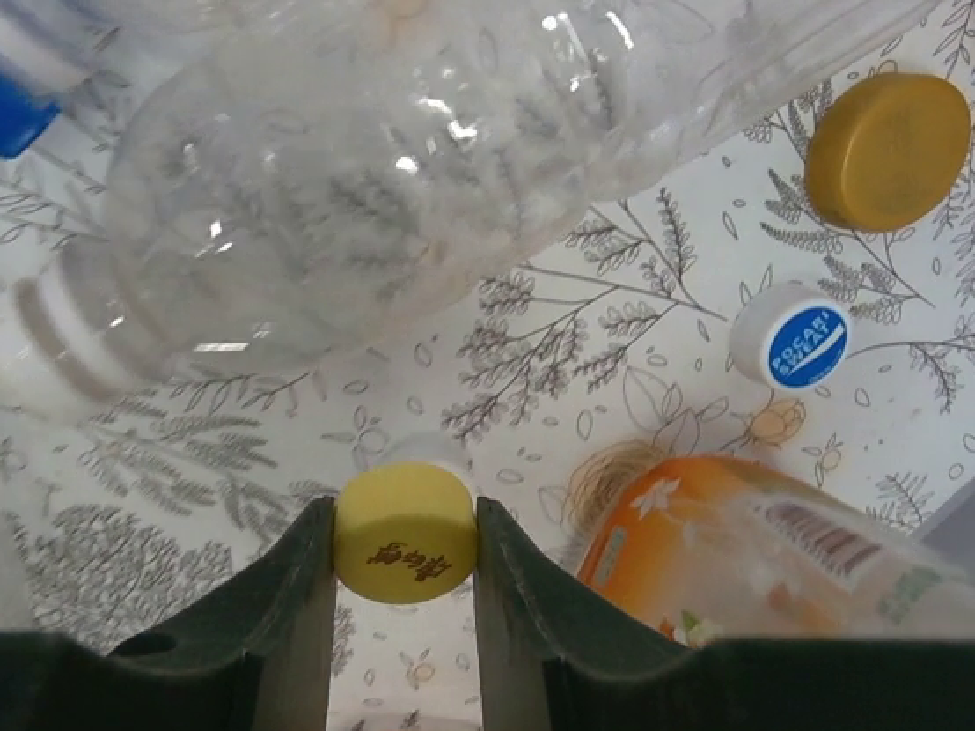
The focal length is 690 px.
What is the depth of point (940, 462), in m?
0.246
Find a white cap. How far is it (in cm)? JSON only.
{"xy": [789, 340], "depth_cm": 19.4}
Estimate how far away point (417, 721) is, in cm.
25.4
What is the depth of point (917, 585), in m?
0.138
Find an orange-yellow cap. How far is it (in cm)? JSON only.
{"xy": [891, 147], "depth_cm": 17.9}
